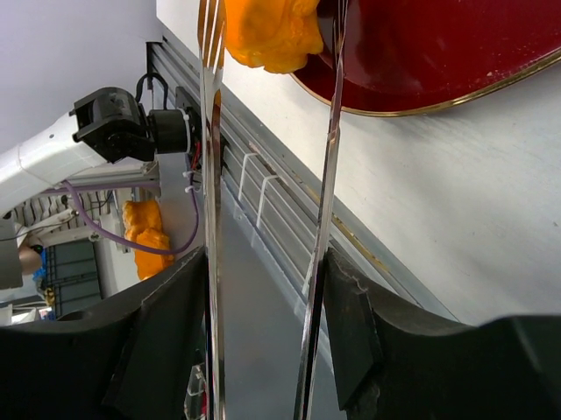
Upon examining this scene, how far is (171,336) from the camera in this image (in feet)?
0.313

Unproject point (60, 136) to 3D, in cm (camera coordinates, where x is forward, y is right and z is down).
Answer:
(42.0, -27.3, -9.7)

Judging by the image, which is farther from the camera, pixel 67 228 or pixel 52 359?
pixel 67 228

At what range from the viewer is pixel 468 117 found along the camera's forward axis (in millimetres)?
158

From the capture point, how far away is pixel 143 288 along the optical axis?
0.096m

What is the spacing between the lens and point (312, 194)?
0.997 ft

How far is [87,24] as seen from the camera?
616 millimetres

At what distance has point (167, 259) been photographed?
31.31 inches

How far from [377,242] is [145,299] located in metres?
0.174

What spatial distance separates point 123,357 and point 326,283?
86 millimetres

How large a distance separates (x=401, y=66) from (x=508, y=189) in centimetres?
8.3

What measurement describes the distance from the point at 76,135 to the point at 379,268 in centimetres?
38.9

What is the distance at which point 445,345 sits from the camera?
44 mm

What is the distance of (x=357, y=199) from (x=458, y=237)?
0.075m

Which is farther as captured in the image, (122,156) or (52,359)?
(122,156)

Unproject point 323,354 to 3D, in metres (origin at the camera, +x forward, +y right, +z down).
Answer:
(0.301, 0.038, 0.123)

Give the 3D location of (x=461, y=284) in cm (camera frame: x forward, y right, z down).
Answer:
(17.5, 9.3, 3.6)

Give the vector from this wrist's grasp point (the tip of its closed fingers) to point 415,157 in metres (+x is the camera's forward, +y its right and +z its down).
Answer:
(0.038, 0.080, -0.048)

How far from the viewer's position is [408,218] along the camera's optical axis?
7.81 inches

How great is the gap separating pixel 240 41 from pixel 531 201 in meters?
0.168

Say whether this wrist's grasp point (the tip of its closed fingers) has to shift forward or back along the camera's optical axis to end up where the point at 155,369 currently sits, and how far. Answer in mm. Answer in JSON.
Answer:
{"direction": "back", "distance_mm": 65}

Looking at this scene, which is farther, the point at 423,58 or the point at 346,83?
the point at 346,83

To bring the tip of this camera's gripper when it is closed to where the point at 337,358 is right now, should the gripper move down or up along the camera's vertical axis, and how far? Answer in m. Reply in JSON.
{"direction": "down", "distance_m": 0.031}

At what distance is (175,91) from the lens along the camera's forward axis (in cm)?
61.1

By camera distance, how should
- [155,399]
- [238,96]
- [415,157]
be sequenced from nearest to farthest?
[155,399] → [415,157] → [238,96]

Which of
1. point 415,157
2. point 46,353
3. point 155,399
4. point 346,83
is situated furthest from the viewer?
point 346,83

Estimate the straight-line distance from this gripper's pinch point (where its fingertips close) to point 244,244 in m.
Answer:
0.279
